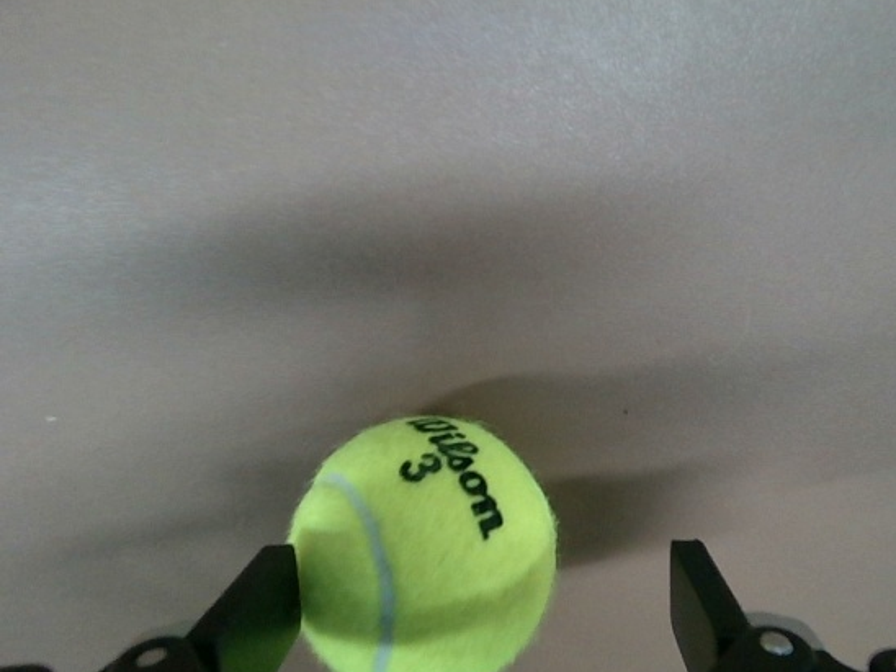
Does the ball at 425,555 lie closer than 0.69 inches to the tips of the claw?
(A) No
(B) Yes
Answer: (A) No
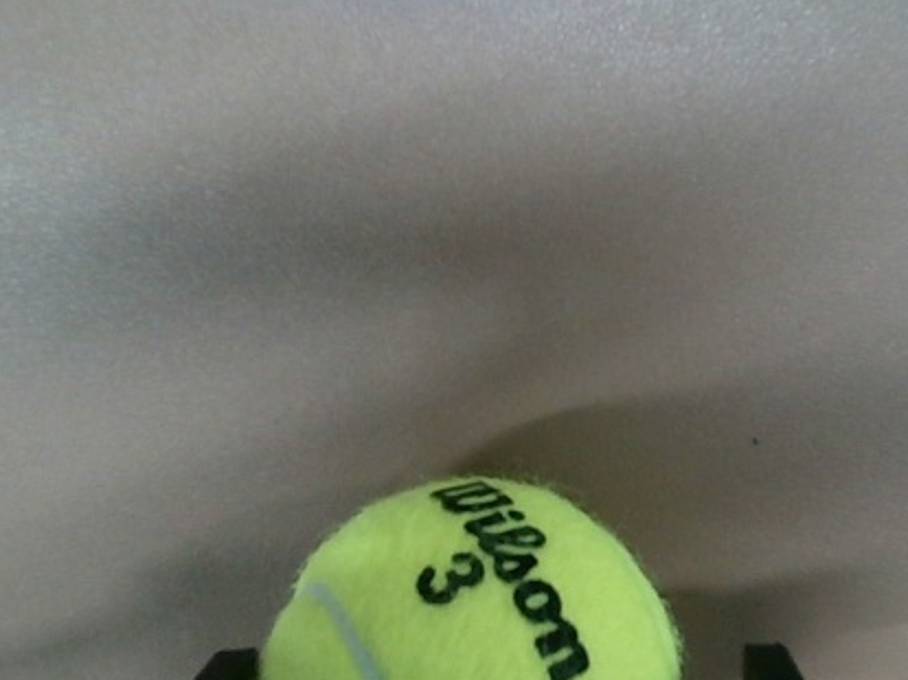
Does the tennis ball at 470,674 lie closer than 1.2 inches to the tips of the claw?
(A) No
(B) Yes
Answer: (A) No
